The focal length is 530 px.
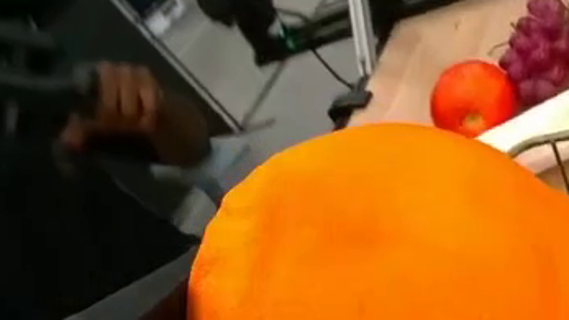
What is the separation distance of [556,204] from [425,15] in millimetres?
656

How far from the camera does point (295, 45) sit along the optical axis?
2.840 ft

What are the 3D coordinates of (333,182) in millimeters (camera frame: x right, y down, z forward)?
(8, 4, 82)

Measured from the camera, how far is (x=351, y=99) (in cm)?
64.5

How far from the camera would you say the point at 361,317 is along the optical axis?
0.070 m

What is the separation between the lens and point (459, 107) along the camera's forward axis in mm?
425

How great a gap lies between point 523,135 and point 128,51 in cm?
219.6

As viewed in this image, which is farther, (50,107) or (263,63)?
(263,63)

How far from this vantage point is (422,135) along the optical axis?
3.48 inches

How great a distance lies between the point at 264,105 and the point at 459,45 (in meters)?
2.237

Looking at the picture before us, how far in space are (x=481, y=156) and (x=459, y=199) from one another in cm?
1.1

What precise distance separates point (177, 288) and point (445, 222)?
4.3 cm

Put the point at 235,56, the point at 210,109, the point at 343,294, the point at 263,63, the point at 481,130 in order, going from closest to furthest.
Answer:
the point at 343,294
the point at 481,130
the point at 263,63
the point at 210,109
the point at 235,56

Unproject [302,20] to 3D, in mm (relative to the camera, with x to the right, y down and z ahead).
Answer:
(32, -226, 870)

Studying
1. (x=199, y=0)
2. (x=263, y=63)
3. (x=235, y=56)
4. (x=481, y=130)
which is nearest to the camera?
(x=481, y=130)

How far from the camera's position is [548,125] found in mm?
370

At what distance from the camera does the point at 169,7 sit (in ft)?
17.176

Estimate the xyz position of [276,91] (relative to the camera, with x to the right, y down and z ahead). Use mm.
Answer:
(-33, -363, 2847)

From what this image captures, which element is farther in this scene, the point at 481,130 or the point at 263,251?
the point at 481,130

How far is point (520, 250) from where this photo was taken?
72 millimetres

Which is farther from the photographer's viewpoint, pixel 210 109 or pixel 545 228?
pixel 210 109

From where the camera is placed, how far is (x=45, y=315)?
744 mm

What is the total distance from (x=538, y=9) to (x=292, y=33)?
0.472 metres
